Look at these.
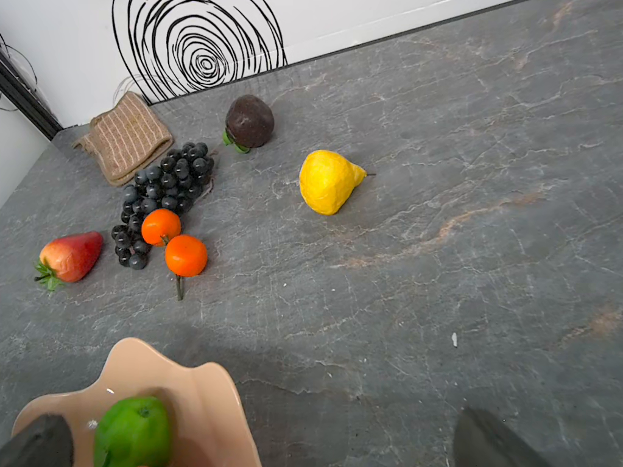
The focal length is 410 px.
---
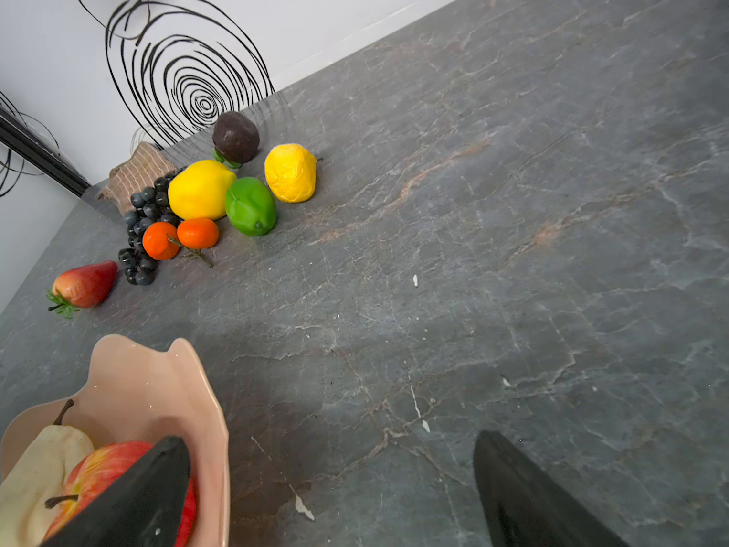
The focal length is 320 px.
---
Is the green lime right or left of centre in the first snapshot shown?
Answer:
left
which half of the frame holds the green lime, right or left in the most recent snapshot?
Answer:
left
